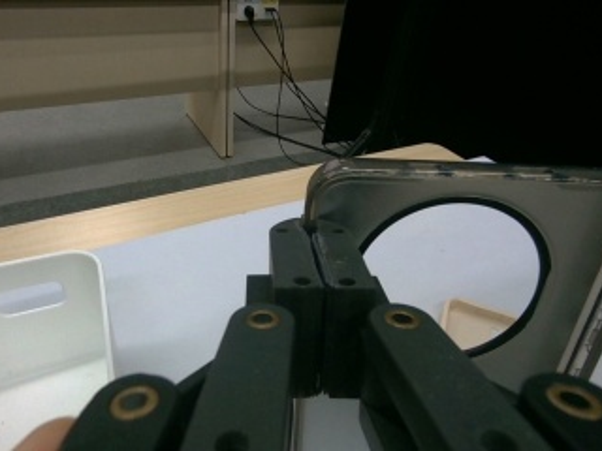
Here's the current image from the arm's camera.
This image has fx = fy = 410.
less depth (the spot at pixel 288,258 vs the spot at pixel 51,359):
the spot at pixel 288,258
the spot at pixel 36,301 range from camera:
328 mm
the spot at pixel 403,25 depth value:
1332 mm
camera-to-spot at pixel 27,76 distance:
1328 mm
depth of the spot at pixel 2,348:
255 mm
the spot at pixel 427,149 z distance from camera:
685 mm
